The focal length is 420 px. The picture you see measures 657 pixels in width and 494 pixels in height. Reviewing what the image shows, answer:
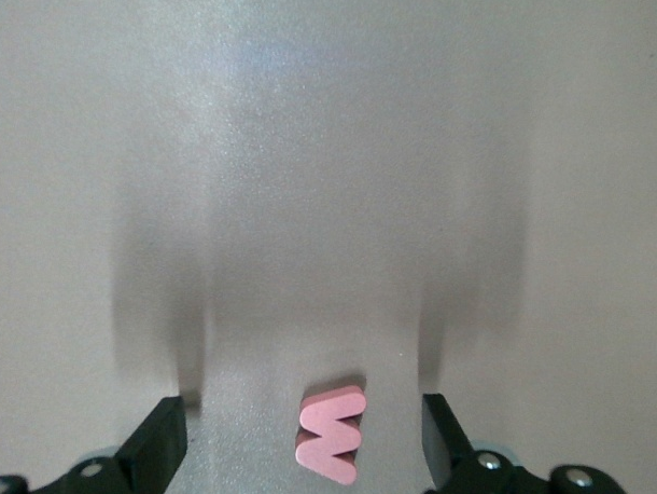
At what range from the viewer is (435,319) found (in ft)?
0.526

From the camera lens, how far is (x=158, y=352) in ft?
0.507

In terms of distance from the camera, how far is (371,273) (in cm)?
15.7

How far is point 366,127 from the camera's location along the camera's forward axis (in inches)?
6.02

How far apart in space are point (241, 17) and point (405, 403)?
0.511ft

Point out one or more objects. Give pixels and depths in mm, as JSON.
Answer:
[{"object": "pink letter", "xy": [332, 433], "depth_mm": 151}]

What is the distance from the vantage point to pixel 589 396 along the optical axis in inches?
6.59

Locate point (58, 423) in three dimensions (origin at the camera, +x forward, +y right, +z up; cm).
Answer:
(15.4, -10.0, -6.6)

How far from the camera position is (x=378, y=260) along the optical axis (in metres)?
0.157

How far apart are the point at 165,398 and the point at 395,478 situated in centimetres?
9.5

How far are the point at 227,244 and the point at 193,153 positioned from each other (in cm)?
3.5

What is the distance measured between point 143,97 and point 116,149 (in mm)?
21

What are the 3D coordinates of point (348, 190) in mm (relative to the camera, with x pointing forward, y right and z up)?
(154, 7, 21)

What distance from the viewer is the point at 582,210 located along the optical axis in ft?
0.528

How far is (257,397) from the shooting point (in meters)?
0.159
